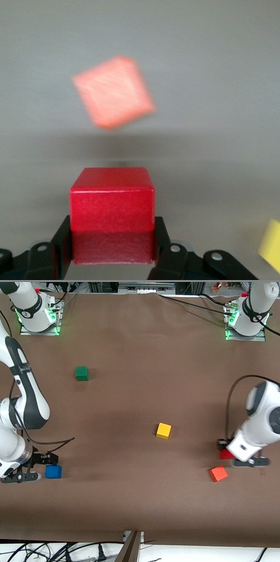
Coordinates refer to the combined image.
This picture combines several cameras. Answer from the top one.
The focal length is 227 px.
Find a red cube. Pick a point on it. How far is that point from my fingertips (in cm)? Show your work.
Where the fingertips would meet: pixel (114, 228), depth ≈ 16.4 cm
Red cube: pixel (112, 204), depth ≈ 13.6 cm
Ahead = object depth − fingertip depth = 13.6 − 16.4 = -2.8 cm
Right of the fingertips ≈ 0.1 cm
Down from the fingertips ≈ -2.5 cm
Total distance = √(ahead² + right² + down²) = √((-2.8)² + 0.1² + (-2.5)²) = 3.8 cm
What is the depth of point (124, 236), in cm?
13.7
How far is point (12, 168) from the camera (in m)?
0.247
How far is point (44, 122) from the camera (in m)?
0.243
